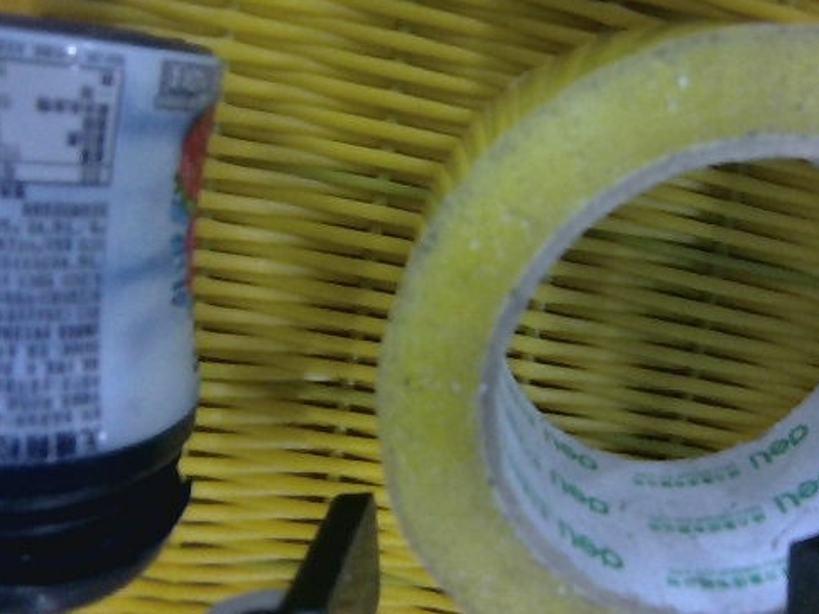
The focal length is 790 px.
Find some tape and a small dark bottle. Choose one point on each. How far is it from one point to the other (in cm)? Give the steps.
Tape: pixel (656, 336), depth: about 17.1 cm
Small dark bottle: pixel (81, 336), depth: about 11.4 cm
Difference across the image: about 9.3 cm
Depth difference = 17.1 - 11.4 = 5.7 cm
Straight-line distance = sqrt(difference across the image^2 + depth difference^2) = sqrt(9.3^2 + 5.7^2) = 10.9 cm
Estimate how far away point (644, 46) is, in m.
0.107
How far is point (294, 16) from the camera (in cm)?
14.9
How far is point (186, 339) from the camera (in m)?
0.132
